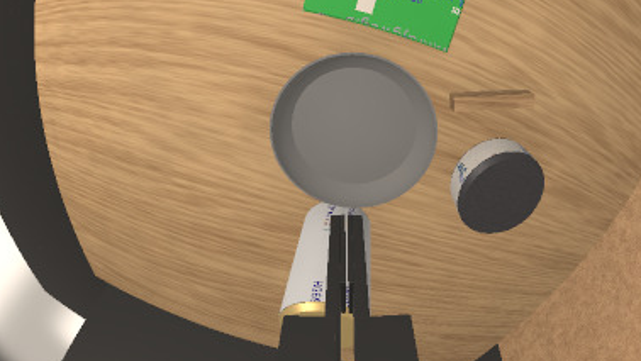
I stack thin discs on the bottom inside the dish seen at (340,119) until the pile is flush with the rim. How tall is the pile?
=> about 1.8 centimeters
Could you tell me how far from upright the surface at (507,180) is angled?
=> about 90 degrees
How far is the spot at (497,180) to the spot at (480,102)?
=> about 6.4 centimeters
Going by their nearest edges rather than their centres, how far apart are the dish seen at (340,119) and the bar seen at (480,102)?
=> about 1.6 centimeters
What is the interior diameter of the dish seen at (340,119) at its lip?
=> about 12.7 centimeters
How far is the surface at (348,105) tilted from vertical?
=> about 90 degrees
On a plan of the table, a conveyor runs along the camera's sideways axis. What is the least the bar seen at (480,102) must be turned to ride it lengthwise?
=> about 12 degrees
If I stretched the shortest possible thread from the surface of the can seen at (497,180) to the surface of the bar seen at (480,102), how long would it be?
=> about 3.0 centimeters
